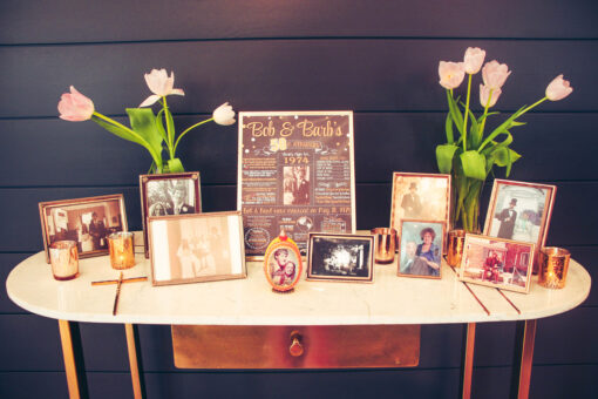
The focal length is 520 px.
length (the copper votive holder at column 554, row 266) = 7.5 centimetres.
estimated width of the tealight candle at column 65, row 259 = 5.1 centimetres.
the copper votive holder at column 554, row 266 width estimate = 5.2 centimetres.
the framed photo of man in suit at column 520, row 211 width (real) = 12.2 centimetres.
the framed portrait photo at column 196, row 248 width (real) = 17.8 centimetres.
